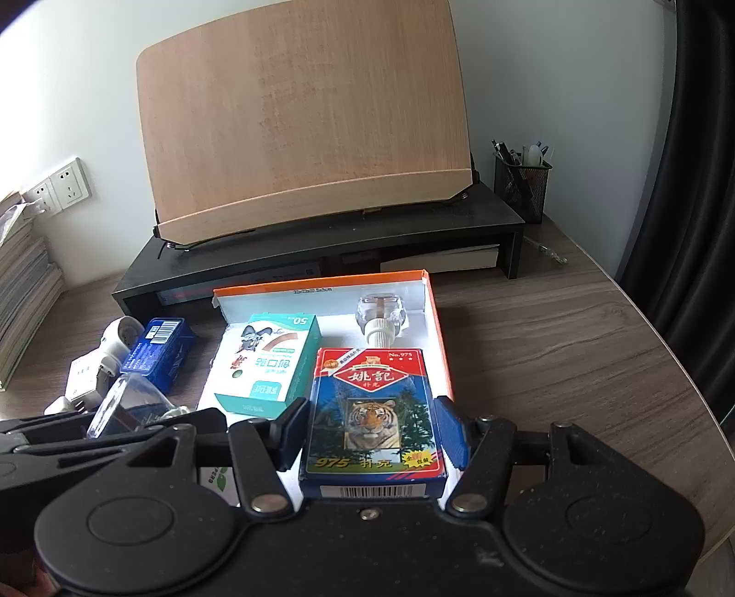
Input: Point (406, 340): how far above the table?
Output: It's 0.0 cm up.
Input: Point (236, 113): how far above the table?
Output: It's 21.9 cm up.
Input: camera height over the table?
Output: It's 24.6 cm up.
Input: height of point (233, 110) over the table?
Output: It's 22.3 cm up.
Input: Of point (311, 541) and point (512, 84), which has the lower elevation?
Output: Point (311, 541) is lower.
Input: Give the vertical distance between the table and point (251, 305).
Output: It's 2.7 cm up.
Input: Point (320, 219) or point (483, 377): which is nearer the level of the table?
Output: Point (483, 377) is lower.
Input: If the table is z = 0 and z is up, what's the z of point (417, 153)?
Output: It's 13.8 cm up.
